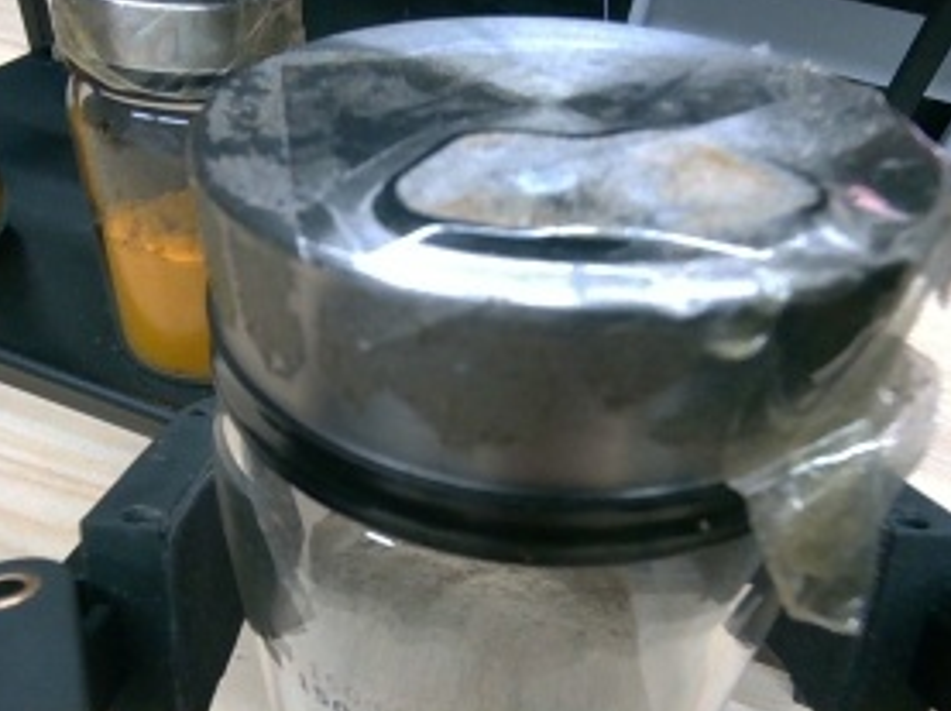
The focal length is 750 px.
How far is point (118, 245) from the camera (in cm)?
19.8
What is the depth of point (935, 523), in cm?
7.0
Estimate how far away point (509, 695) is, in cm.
6.3
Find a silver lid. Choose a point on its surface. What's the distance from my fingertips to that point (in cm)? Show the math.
Where the fingertips would meet: pixel (480, 434), depth ~ 11.2 cm
Silver lid: pixel (152, 36), depth ~ 15.5 cm
Ahead = object depth - fingertip depth = 15.5 - 11.2 = 4.3 cm
Right of the fingertips ~ -6.5 cm
Down from the fingertips ~ -8.1 cm
Straight-line distance = sqrt(ahead**2 + right**2 + down**2) = sqrt(4.3**2 + (-6.5)**2 + (-8.1)**2) = 11.2 cm
